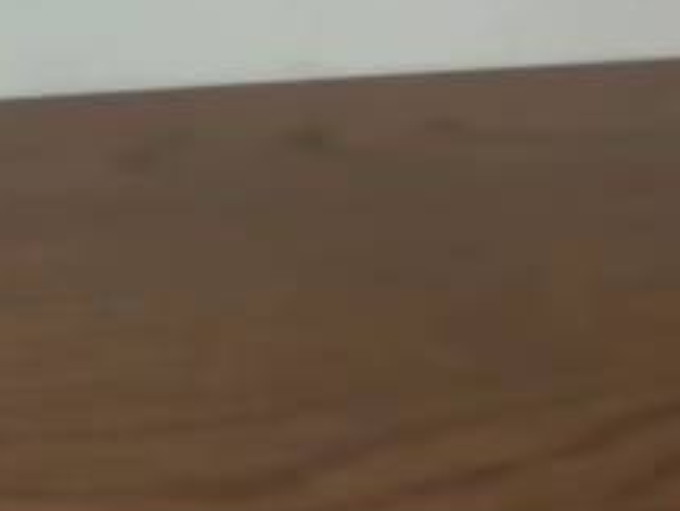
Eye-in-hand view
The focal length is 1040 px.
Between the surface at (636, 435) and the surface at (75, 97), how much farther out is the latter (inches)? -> Roughly 8.8 inches.
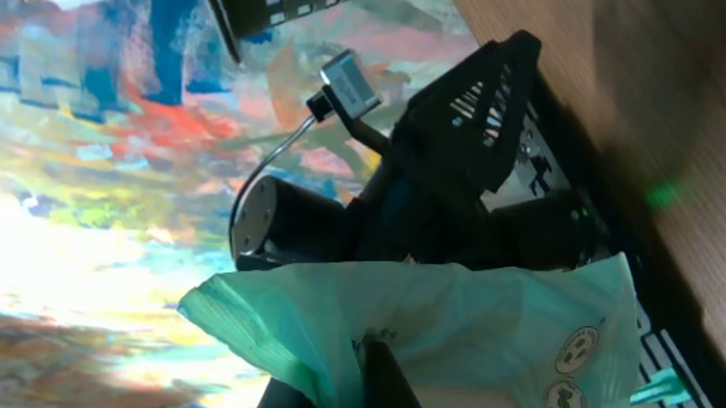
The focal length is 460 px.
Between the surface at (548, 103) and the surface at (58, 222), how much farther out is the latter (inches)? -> Roughly 27.9 inches.
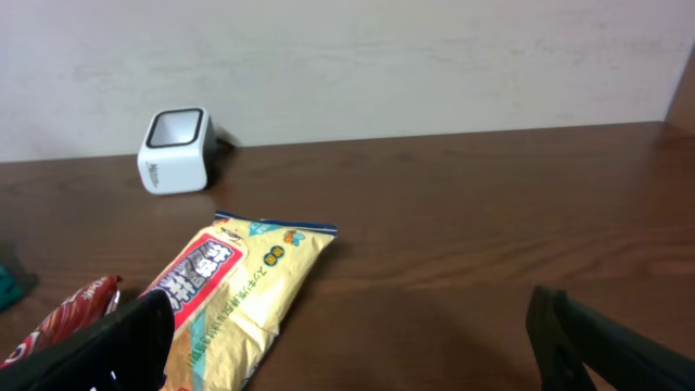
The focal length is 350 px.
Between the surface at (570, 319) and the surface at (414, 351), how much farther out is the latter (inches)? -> Roughly 7.3 inches.
